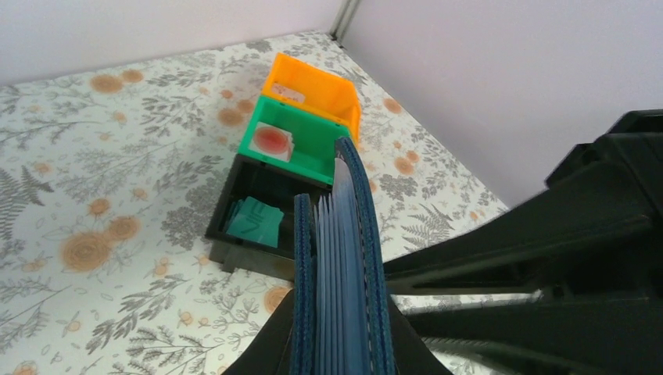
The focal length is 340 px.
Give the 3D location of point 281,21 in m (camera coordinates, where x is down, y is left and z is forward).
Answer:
(-0.348, 0.109, 0.709)

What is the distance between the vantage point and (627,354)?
7.8 centimetres

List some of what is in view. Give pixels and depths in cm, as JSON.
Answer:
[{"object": "teal card", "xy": [252, 220], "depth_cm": 43.8}, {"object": "black bin", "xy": [234, 183], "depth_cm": 39.8}, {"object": "green bin", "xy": [313, 152], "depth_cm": 55.6}, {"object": "pinkish-white card", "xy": [272, 141], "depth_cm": 49.8}]

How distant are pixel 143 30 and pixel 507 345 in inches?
24.00

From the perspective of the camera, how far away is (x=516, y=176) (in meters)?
0.728

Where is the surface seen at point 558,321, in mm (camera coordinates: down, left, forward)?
(34, -57, 85)

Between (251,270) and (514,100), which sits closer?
(251,270)

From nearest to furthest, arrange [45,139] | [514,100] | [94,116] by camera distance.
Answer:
[45,139], [94,116], [514,100]

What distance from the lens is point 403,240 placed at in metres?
0.545

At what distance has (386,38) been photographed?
0.794m

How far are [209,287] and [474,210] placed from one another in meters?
0.499

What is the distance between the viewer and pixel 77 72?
1.605ft

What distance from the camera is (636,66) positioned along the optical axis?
535 mm

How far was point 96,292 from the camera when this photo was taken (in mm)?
345

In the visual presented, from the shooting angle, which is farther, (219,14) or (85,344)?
(219,14)

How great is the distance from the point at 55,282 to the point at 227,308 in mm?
172

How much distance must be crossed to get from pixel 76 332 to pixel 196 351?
0.113 meters

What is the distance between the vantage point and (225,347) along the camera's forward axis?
14.27 inches
